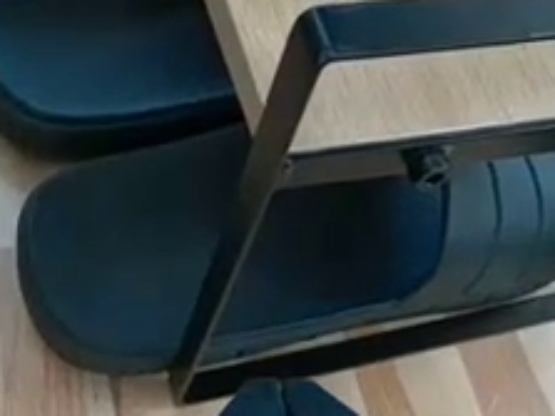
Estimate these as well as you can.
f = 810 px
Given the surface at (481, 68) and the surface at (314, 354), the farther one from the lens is the surface at (314, 354).
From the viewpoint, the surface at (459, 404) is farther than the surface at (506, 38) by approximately 16.1 cm.
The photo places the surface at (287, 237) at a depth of 30.1 cm.
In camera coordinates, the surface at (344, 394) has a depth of 29.7 cm.
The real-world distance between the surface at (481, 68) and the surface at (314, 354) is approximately 14.6 cm.
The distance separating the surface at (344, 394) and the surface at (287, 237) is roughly 6.2 cm.
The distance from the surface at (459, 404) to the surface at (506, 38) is 19.4 cm.
